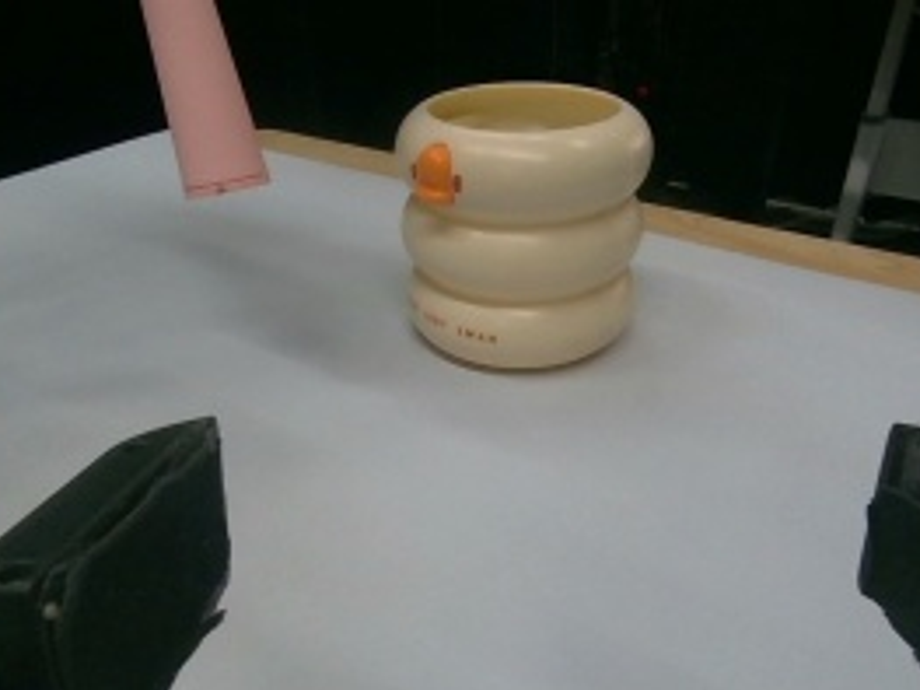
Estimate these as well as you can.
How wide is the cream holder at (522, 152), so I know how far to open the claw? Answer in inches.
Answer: 3.8
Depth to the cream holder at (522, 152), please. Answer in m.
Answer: 0.272
